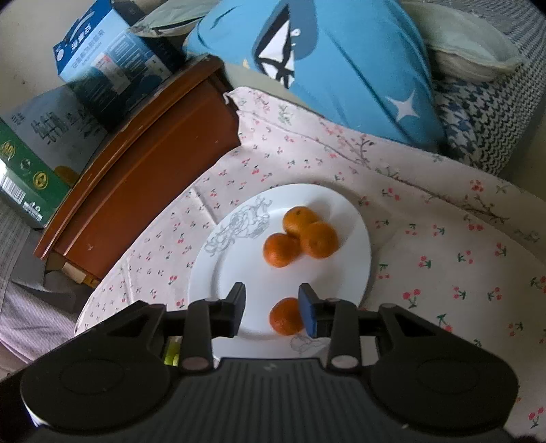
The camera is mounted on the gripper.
Can you tell if the spot at pixel (359,171) is closer to the camera than the spot at pixel (469,195)?
(1) Yes
(2) No
=> 2
Determine whether the spot at pixel (447,150) is positioned farther from the camera than the spot at pixel (217,115).
(1) Yes
(2) No
=> 2
ok so the spot at pixel (142,36) and the spot at pixel (328,105), which one is further away from the camera in this shot
(1) the spot at pixel (142,36)
(2) the spot at pixel (328,105)
=> 1
Guess how far the spot at pixel (159,182) is from the lens.
(1) 0.30 m
(2) 0.42 m
(3) 0.84 m
(4) 0.59 m
=> 2
Estimate the real-world distance between the spot at pixel (142,36) and the spot at pixel (217,115).
(1) 0.03 m
(2) 0.25 m
(3) 0.12 m
(4) 0.06 m
=> 2
